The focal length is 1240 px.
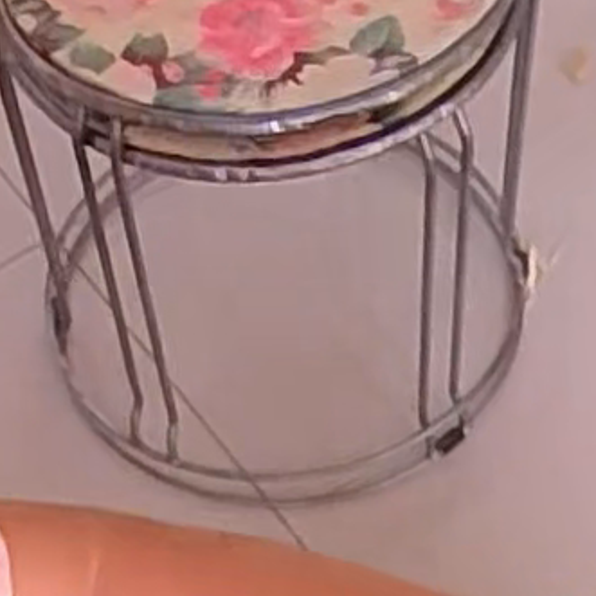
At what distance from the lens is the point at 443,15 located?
0.616 metres

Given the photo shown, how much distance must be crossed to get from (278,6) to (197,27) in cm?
4.3

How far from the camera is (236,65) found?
0.602m

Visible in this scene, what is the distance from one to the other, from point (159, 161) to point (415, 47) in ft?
0.449

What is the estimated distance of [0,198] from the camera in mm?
1669

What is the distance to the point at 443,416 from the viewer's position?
838 millimetres

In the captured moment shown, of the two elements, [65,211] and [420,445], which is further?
[65,211]

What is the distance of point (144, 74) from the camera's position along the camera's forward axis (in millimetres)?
602

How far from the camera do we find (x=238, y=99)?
590 mm

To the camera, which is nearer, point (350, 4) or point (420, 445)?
point (350, 4)

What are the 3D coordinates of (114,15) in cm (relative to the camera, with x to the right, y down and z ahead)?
(-9.3, -14.3, 62.7)

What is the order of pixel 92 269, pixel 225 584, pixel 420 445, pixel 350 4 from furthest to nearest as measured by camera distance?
pixel 92 269
pixel 420 445
pixel 350 4
pixel 225 584

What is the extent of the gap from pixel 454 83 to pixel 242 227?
31.2cm

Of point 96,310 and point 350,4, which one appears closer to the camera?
point 350,4

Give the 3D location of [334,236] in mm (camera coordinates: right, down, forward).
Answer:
(26, -45, 914)

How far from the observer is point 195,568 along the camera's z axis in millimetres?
353

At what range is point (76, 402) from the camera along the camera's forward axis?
0.890 metres

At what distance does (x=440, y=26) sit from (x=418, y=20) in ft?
0.037

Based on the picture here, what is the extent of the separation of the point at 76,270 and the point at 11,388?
0.330 feet

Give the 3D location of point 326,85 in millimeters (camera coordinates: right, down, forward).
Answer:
(14, -102, 599)

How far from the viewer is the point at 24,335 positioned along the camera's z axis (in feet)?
2.934

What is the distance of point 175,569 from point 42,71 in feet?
1.126

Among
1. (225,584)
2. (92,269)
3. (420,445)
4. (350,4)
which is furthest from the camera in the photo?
(92,269)
